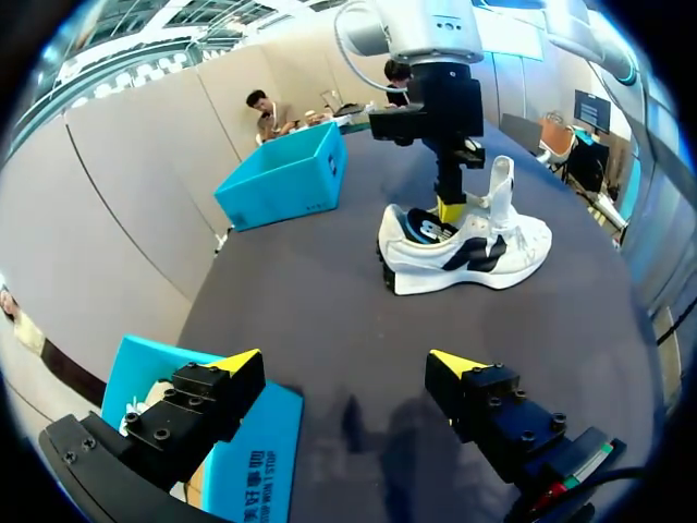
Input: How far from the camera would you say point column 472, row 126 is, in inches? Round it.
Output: 7 in.
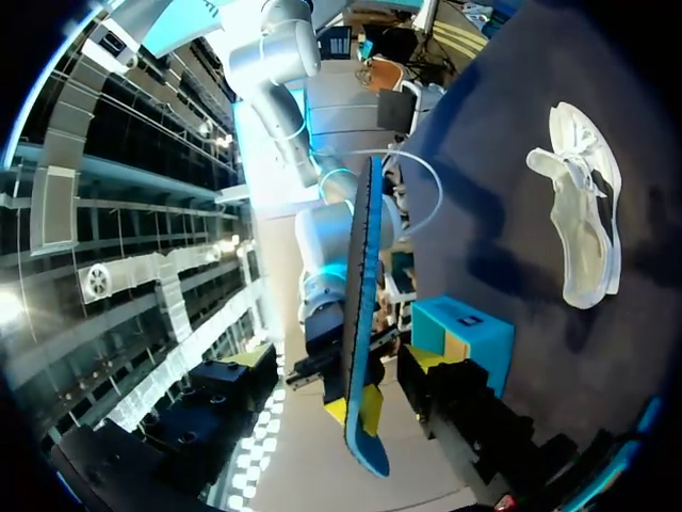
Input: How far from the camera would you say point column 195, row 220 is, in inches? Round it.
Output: 190 in.
